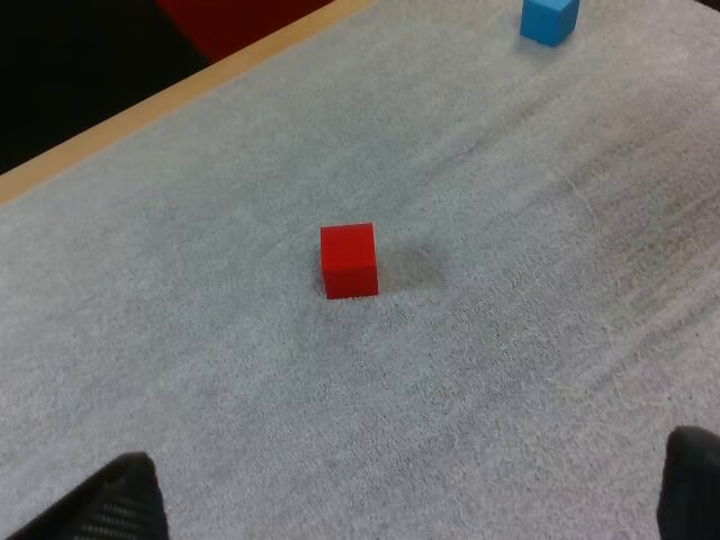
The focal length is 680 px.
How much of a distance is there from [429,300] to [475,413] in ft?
0.297

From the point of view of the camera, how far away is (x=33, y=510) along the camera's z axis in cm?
42.2

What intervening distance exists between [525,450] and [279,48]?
17.82 inches

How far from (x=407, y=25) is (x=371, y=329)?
13.62 inches

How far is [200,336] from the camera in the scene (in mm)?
486

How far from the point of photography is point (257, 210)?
551 millimetres

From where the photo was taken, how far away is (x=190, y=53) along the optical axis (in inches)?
32.62

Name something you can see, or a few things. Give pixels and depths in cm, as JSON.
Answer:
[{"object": "blue cube", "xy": [549, 19], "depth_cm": 61.8}, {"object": "red cube", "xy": [350, 260], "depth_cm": 46.5}]

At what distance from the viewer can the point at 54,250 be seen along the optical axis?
0.543 meters

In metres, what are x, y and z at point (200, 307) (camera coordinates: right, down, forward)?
(-0.127, 0.019, 0.501)

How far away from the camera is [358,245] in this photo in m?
0.471

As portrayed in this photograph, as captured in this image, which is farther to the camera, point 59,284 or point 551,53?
point 551,53

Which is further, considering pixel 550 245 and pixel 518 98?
pixel 518 98

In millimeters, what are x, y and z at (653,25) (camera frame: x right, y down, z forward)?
(261, -241, 647)

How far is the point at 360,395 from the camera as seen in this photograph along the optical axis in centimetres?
45.0

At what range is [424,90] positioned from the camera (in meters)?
0.617

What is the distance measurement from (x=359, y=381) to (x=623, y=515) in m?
0.177

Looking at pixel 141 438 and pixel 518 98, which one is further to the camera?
pixel 518 98
